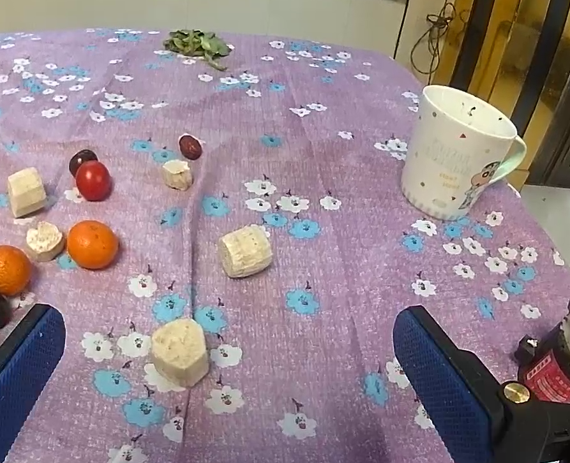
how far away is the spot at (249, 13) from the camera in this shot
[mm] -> About 1206 millimetres from the camera.
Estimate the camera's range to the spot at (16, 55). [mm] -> Maybe 469 millimetres.
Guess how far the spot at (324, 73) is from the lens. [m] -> The camera is 0.602 metres from the spot at (324, 73).
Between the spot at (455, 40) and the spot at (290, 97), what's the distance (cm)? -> 120.7 centimetres or so.
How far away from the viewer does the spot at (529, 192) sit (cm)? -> The depth is 179.1 centimetres.
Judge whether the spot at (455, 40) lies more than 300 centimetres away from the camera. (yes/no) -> no
